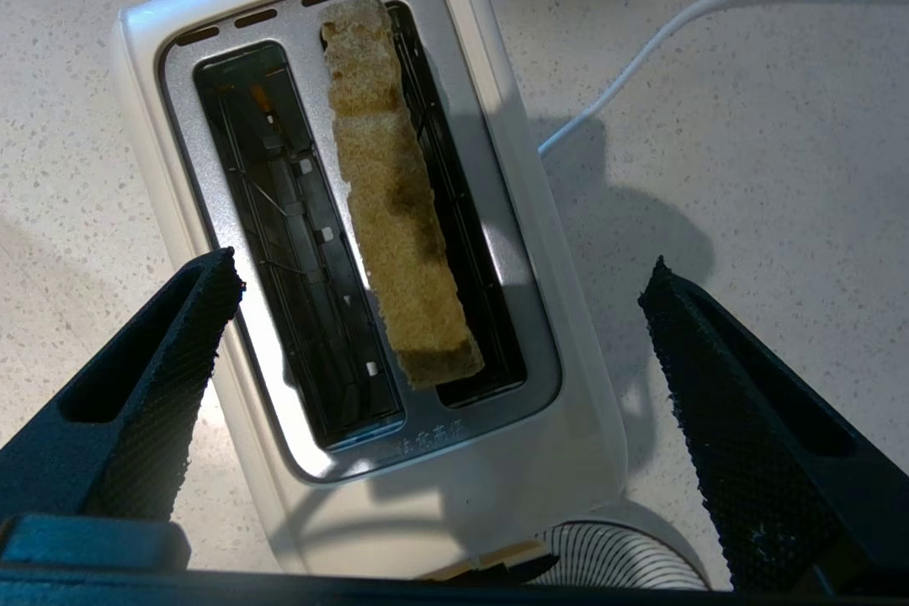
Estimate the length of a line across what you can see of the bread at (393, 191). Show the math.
Physical size ~ 2.4 cm
Edges: (348, 204), (429, 182)
Apparent size = sqrt((429 - 348)**2 + (204 - 182)**2) = 84 px
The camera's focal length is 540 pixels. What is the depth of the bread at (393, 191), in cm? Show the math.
Distance = focal length * physical size / apparent size = 540 * 2.4 / 84 = 15.4 cm
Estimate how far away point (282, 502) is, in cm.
16.9
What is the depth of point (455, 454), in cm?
16.8
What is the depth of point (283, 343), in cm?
17.0
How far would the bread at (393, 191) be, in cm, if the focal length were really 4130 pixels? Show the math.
Distance = focal length * physical size / apparent size = 4130 * 2.4 / 84 = 118.0 cm
